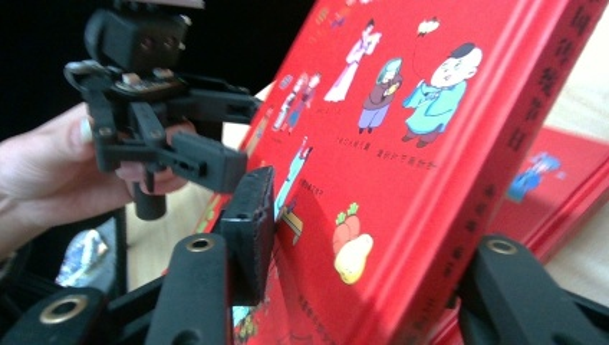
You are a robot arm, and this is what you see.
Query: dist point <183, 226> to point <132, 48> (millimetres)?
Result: 175 millimetres
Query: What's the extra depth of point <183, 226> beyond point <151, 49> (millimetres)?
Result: 102 millimetres
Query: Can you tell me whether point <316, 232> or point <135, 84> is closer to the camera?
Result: Point <316, 232>
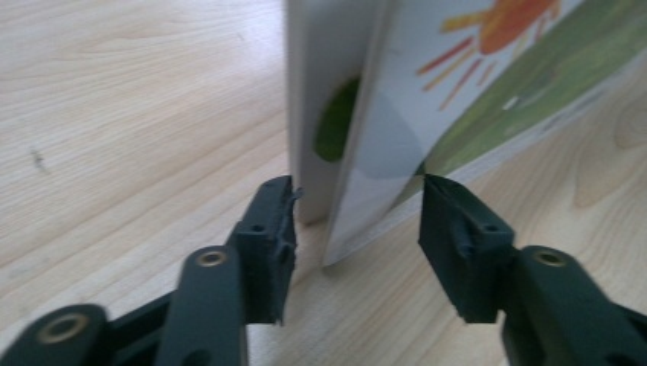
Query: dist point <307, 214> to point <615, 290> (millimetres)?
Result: 135 millimetres
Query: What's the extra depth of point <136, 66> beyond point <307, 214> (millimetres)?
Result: 59 millimetres
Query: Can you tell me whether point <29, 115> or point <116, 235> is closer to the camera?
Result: Point <116, 235>
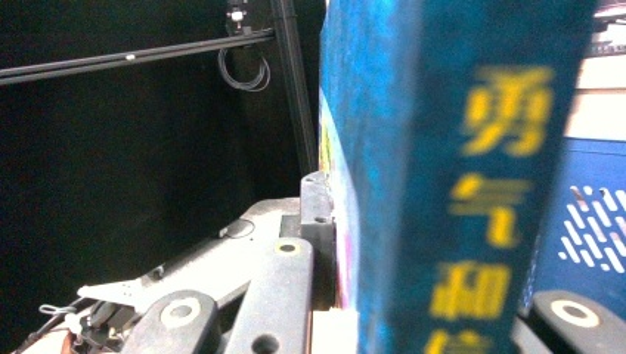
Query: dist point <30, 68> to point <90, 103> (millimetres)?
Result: 191 millimetres
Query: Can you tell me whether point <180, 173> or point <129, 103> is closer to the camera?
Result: Point <129, 103>
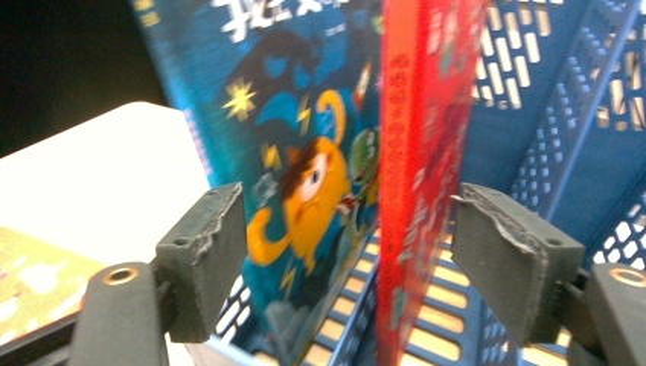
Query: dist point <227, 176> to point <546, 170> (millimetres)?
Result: 198 millimetres
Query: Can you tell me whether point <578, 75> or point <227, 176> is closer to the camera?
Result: Point <227, 176>
